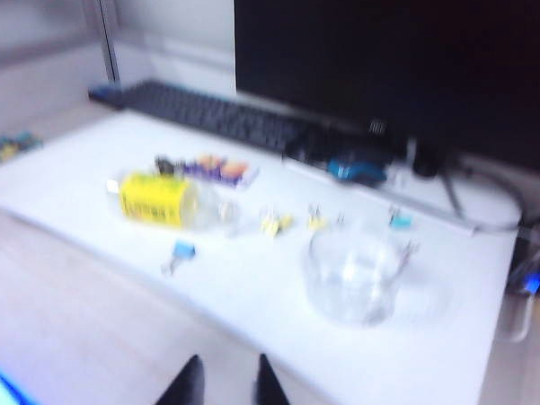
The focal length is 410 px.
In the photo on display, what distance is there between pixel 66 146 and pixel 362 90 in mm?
505

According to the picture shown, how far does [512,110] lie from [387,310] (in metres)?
0.289

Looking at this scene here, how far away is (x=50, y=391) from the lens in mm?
410

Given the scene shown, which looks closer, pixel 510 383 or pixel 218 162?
pixel 510 383

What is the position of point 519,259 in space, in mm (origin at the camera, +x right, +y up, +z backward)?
(325, -75, -533)

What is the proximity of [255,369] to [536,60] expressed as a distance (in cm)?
46.4

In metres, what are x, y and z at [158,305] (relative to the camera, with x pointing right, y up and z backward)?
(-0.138, -0.128, -0.507)

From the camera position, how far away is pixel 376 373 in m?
0.381

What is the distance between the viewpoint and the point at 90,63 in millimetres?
981

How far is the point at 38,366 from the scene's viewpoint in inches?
16.97

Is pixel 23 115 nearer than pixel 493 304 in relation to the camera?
No

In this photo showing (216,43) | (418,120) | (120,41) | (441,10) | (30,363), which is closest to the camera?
(30,363)

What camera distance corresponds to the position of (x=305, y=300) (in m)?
0.450

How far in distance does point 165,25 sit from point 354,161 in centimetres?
55.5

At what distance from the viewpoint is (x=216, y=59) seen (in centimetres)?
84.8

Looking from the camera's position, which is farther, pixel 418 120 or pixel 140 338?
pixel 418 120

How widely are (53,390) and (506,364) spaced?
483mm

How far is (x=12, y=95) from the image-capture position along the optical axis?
2.801 feet

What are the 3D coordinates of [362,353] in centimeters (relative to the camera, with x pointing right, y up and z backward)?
(9.0, -14.6, -39.8)

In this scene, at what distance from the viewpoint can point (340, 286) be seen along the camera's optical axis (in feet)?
1.478

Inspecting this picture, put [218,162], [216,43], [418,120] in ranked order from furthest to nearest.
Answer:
[216,43] > [218,162] > [418,120]

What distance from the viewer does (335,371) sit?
1.249 feet

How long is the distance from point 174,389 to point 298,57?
23.96 inches
